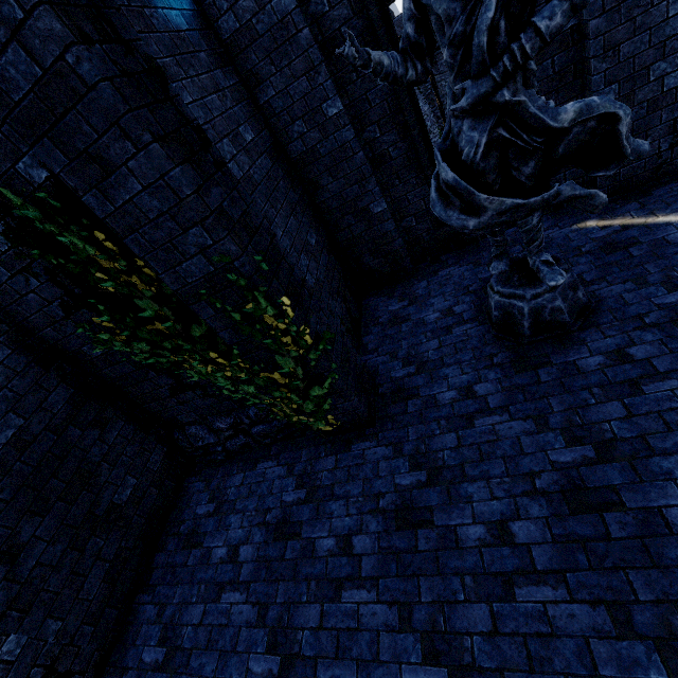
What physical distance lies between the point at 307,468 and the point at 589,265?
14.7ft

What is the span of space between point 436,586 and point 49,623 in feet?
13.1

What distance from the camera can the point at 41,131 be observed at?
7.34 feet

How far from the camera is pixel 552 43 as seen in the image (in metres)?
4.14

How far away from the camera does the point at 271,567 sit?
3670mm

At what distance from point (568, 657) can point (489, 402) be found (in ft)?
6.79

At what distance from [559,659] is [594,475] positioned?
133 centimetres

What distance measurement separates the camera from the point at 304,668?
114 inches

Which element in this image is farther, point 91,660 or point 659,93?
point 659,93

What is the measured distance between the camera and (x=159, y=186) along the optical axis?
95.3 inches

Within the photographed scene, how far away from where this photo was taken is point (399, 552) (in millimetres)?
3156

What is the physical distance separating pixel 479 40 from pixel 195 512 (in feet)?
19.4

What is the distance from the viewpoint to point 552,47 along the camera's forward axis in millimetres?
4156

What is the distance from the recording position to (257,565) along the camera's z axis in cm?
376

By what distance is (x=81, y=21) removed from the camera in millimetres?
2020

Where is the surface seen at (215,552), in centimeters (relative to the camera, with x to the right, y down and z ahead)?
(-151, 261, 415)

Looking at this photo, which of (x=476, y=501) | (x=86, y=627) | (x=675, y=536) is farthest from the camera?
(x=86, y=627)

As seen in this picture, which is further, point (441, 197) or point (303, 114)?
point (303, 114)

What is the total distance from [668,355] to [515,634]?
9.16 ft

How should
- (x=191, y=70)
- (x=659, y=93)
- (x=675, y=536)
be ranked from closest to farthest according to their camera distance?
(x=675, y=536) < (x=191, y=70) < (x=659, y=93)

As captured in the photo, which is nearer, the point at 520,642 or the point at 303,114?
the point at 520,642

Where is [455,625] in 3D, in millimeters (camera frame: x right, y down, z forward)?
(896, 2212, 2617)

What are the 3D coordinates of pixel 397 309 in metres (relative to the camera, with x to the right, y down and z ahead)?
(0.99, -0.49, 5.71)
